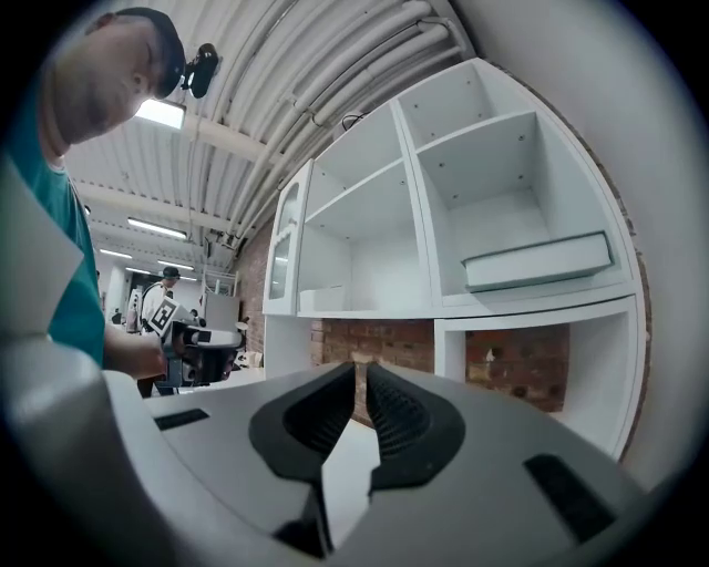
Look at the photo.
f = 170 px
the spot at x=360, y=187 distance to camera: 40 cm
the spot at x=217, y=288 depth estimate: 212 cm
depth of the spot at x=269, y=298: 65 cm
deeper object, the spot at x=485, y=147 vs the spot at x=454, y=185: the spot at x=454, y=185
